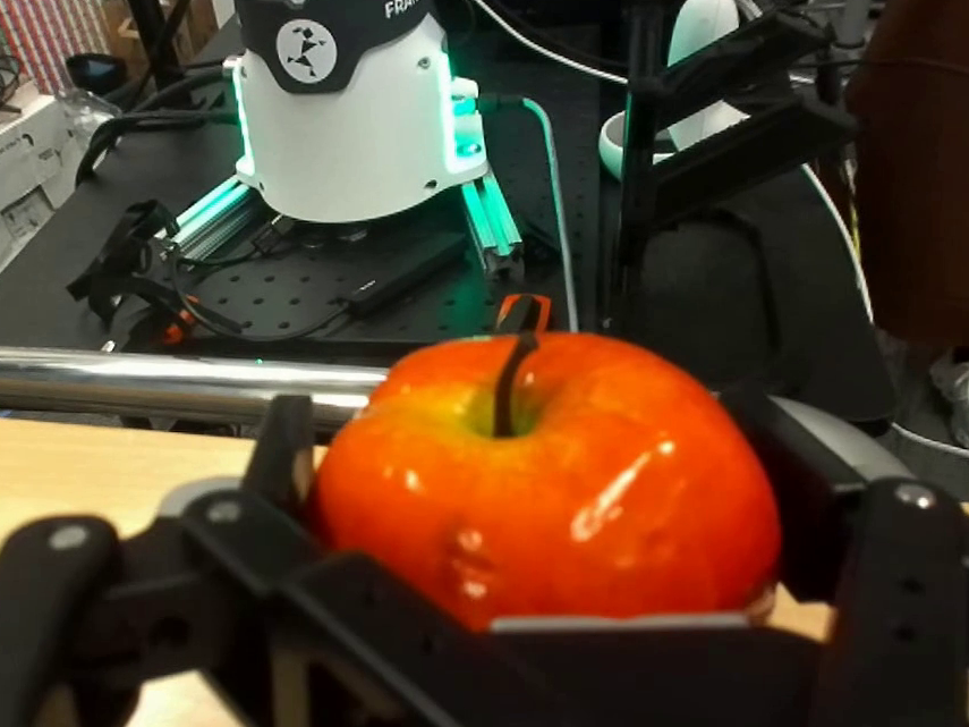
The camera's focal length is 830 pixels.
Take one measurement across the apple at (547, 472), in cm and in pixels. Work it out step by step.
Real size ~ 7.1 cm
Opposite edges: (316, 488), (757, 458)
Size in the image = sqrt((757 - 316)**2 + (488 - 458)**2) = 442 px
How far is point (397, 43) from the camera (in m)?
0.528
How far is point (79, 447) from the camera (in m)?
0.299
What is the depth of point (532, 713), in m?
0.071
